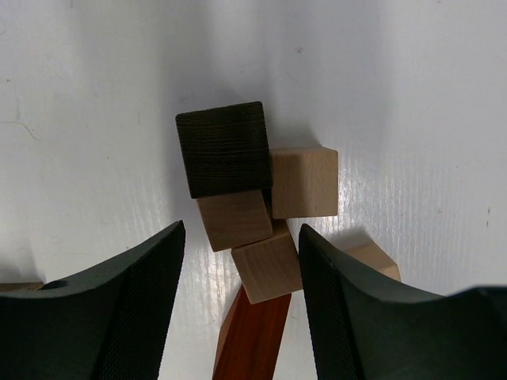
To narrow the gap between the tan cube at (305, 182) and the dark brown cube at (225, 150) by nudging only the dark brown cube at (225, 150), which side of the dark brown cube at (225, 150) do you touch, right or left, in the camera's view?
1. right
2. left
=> 2
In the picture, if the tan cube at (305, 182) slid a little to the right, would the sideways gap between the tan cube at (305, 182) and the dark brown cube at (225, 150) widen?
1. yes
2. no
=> 1
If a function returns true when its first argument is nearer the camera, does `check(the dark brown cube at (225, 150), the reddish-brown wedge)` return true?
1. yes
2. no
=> 1
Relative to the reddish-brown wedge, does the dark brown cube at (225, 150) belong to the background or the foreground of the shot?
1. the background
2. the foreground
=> 2
